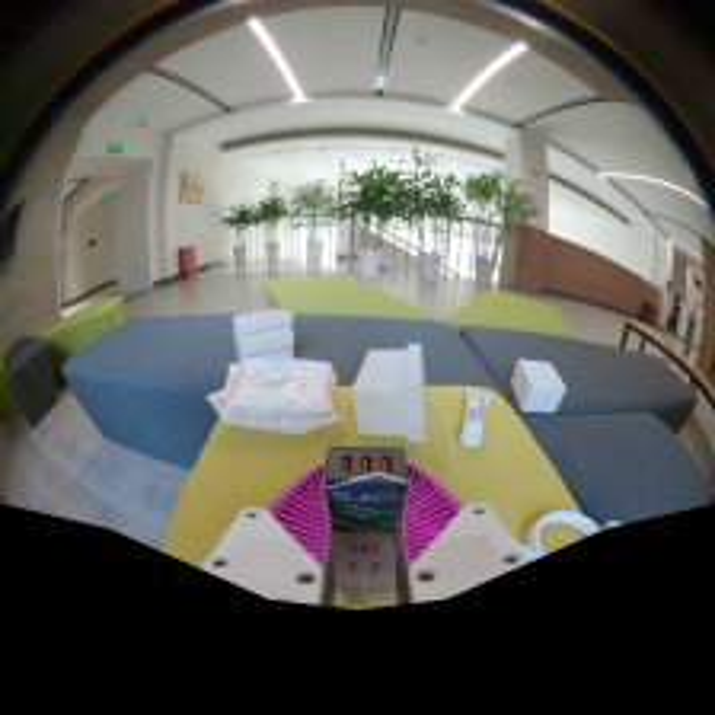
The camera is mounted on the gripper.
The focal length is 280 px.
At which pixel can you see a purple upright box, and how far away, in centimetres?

can't see any purple upright box

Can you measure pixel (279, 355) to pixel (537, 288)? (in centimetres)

about 497.1 centimetres

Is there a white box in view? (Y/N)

Y

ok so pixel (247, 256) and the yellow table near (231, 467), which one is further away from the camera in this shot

pixel (247, 256)

